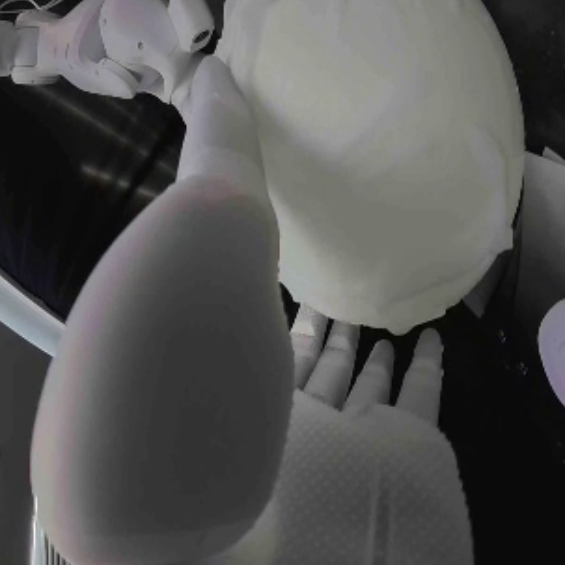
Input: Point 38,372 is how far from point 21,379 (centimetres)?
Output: 14.3 cm.
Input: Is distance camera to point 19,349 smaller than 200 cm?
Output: Yes.
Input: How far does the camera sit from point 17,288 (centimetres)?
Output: 99.9 cm.
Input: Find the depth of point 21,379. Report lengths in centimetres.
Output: 93.0 cm.
